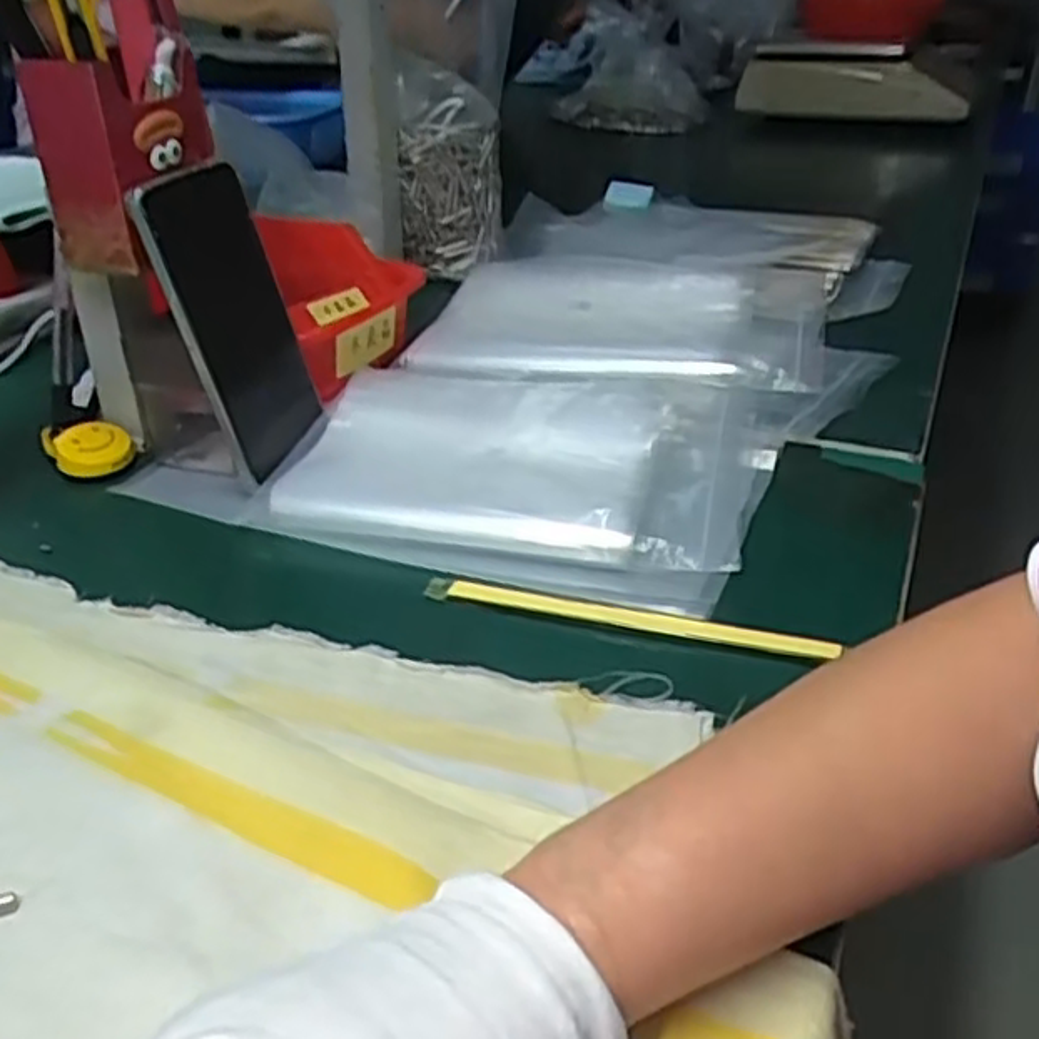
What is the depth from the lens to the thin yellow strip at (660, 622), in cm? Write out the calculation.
Edge pixels: (428, 586), (842, 653)
Real span parallel to the image plane ≈ 18.8 cm
Span in pixels = √((842 − 428)² + (653 − 586)²) = 419 px
Focal length ≈ 1010 px
Depth = focal length × real span ÷ span in pixels = 1010 × 18.8 ÷ 419 = 45.3 cm
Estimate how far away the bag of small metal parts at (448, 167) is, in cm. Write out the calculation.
Edge pixels: (445, 69), (451, 279)
Real span parallel to the image plane ≈ 17.2 cm
Span in pixels = √((451 − 445)² + (279 − 69)²) = 210 px
Depth = focal length × real span ÷ span in pixels = 1010 × 17.2 ÷ 210 = 82.7 cm
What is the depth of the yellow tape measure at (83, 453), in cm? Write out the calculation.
Edge pixels: (47, 456), (135, 443)
Real span parallel to the image plane ≈ 5.1 cm
Span in pixels = √((135 − 47)² + (456 − 443)²) = 89 px
Depth = focal length × real span ÷ span in pixels = 1010 × 5.1 ÷ 89 = 57.9 cm
